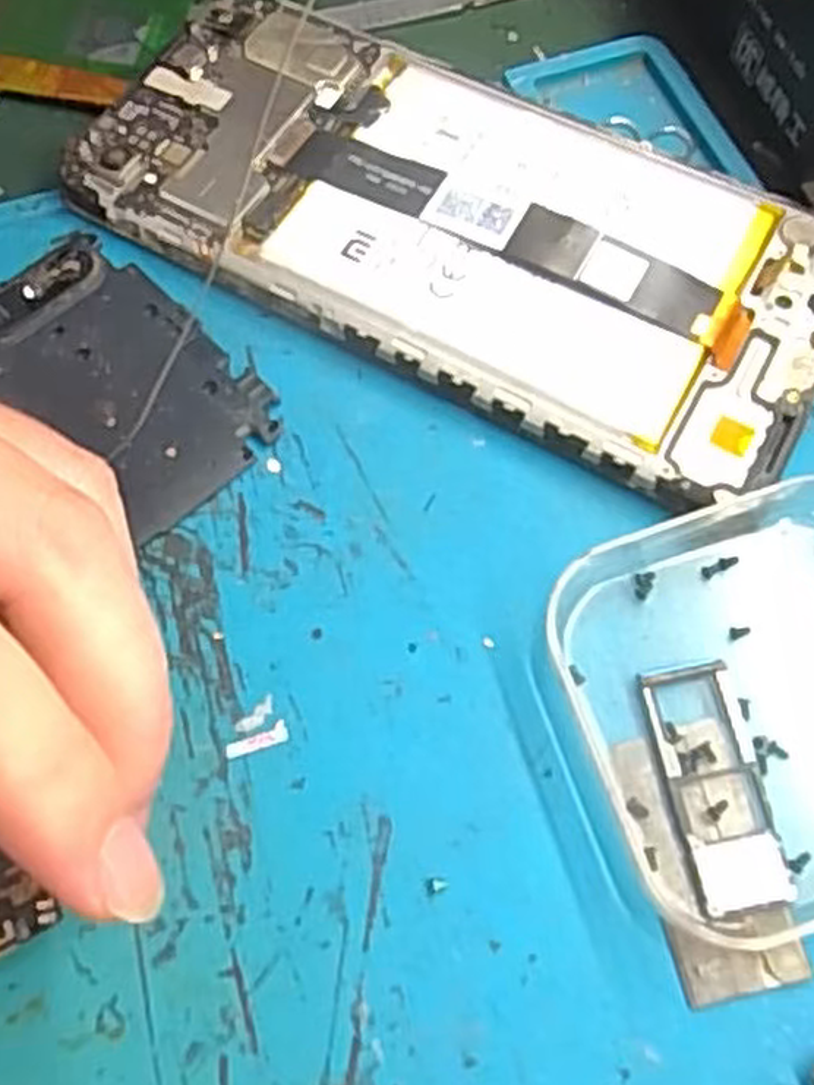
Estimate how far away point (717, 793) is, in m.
0.165
